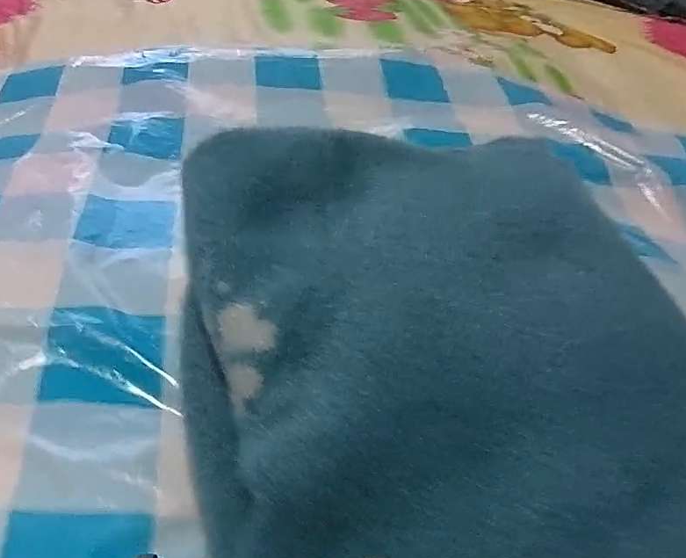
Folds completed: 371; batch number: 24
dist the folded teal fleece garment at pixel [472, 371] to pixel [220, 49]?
43.5 cm.
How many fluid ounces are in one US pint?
16 fluid ounces
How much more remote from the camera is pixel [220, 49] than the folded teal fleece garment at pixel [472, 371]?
33.7 cm.
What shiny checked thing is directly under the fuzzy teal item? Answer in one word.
Sheet
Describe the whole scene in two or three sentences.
A folded, fuzzy teal cloth with pale patches near its left edge lies on a shiny blue, white and pale pink checked sheet. Behind it is a cream-coloured surface printed with pink, green and brown designs.
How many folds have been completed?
371 folds
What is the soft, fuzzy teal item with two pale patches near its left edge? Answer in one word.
Cloth
